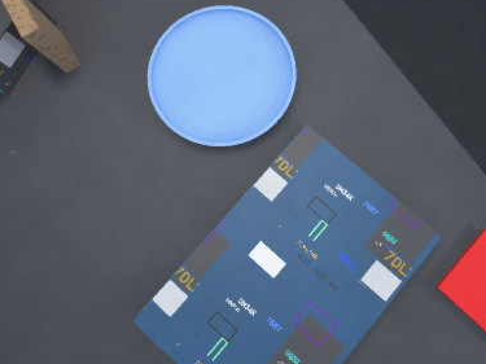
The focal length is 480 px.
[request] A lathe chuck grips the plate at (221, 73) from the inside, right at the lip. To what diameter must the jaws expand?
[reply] roughly 134 millimeters
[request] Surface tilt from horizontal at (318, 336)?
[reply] roughly 0°
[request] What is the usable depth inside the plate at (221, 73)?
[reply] roughly 10 millimeters
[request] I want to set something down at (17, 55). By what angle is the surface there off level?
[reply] roughly 90°
